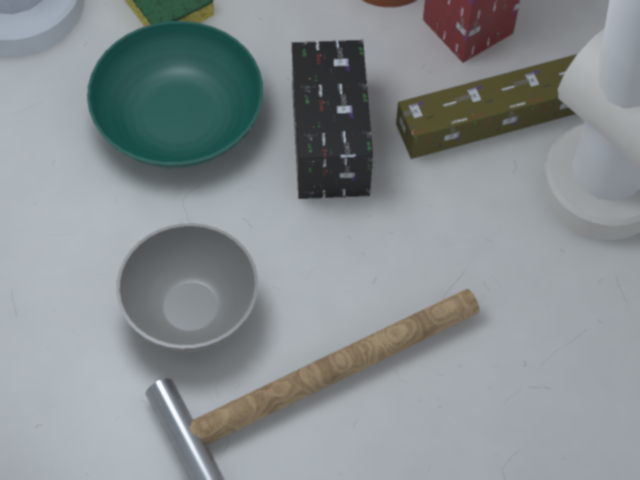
The bowl @ (187, 286) lies at roughly 1.38 meters from the camera.
Measured from the camera, the box @ (483, 108) is 1.44 meters away.
The surface at (337, 44) is at a depth of 1.43 meters.
The distance from the camera to the surface at (495, 351) is 1.35 meters.
The depth of the surface at (203, 16) is 1.53 meters.
The range from the camera to the surface at (192, 273) is 1.38 meters.
Seen from the camera, the surface at (435, 128) lies at a depth of 1.42 meters.
The Euclidean distance from the bowl @ (187, 286) to the surface at (375, 216) measures 0.19 meters.
